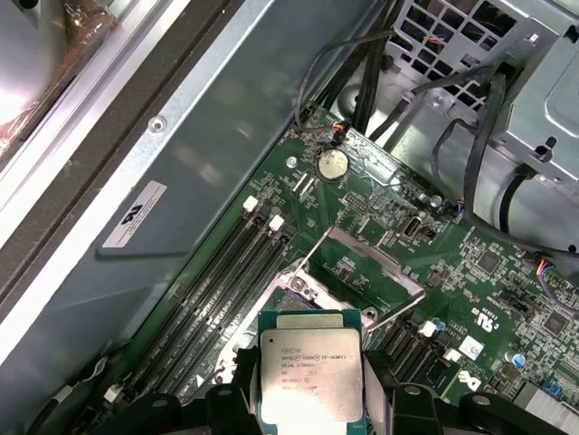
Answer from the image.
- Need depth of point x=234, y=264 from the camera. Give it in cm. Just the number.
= 23.9
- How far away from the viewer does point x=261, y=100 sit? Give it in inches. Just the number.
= 6.8
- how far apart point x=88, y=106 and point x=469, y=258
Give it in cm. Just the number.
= 29.7
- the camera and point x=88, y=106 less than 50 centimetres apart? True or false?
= True
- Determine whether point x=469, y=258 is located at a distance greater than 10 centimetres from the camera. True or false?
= True
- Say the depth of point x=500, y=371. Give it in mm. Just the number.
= 232
